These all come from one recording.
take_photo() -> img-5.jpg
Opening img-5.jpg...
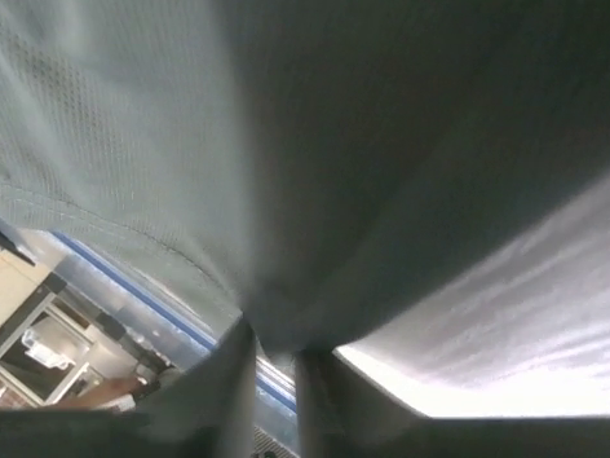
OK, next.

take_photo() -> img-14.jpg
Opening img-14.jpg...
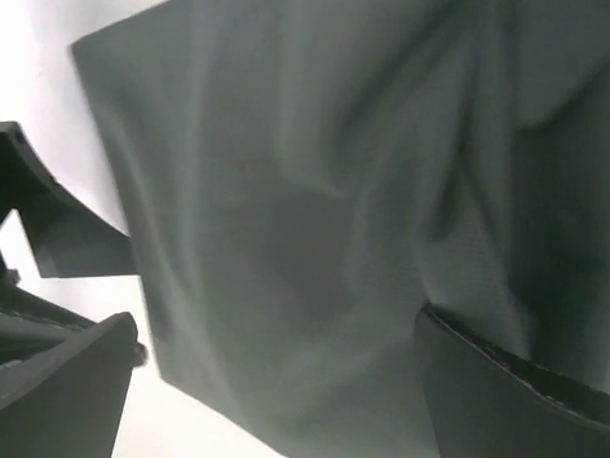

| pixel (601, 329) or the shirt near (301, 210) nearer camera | pixel (601, 329) |
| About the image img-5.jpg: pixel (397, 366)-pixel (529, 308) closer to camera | pixel (529, 308) |
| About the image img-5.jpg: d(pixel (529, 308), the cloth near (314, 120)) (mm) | 53 |
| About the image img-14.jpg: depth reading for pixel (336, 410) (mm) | 199 |
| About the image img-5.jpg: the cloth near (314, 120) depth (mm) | 81 |
